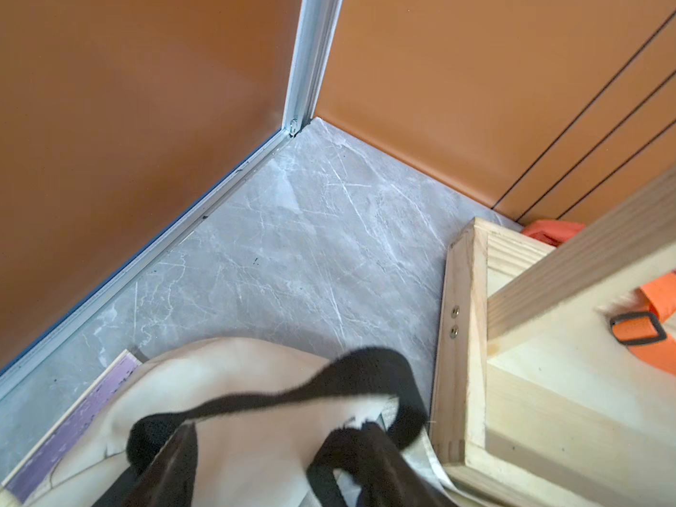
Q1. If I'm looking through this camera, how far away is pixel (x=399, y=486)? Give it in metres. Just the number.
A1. 0.075

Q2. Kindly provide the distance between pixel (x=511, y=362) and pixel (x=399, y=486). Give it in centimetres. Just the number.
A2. 32.4

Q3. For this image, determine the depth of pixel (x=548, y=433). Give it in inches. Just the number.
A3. 12.8

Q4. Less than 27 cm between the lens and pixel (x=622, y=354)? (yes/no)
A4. No.

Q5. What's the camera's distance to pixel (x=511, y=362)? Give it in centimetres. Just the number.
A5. 35.5

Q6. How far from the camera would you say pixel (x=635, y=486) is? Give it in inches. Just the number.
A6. 12.7

